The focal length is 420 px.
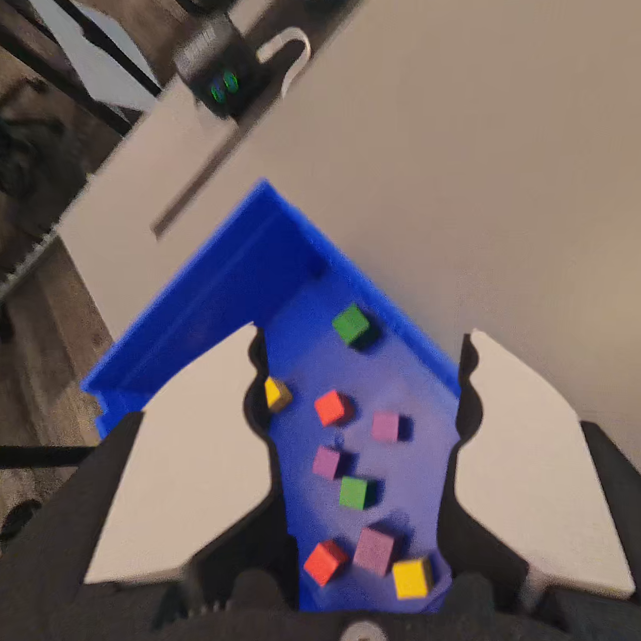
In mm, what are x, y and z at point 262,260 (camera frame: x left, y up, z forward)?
(43, 44, 344)

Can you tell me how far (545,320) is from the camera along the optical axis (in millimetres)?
279

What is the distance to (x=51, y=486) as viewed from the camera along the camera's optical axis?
5.408ft

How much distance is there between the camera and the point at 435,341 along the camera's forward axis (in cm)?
31.5

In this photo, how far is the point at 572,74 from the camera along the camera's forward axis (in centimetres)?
32.5

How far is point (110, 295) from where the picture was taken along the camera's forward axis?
1.734ft

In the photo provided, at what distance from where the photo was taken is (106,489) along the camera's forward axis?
0.075 meters

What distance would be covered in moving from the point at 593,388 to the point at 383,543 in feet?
0.569

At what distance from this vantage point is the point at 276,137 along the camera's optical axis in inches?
18.43

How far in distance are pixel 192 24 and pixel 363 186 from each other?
81.34 inches

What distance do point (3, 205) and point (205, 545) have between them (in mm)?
2950

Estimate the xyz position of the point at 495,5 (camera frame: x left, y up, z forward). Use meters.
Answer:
(-0.158, 0.273, 0.380)

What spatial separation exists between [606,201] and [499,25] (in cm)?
19.7

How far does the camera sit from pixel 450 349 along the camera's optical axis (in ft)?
1.009

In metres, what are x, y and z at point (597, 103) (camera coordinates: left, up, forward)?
(-0.210, 0.161, 0.308)

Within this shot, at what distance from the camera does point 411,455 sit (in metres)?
0.293
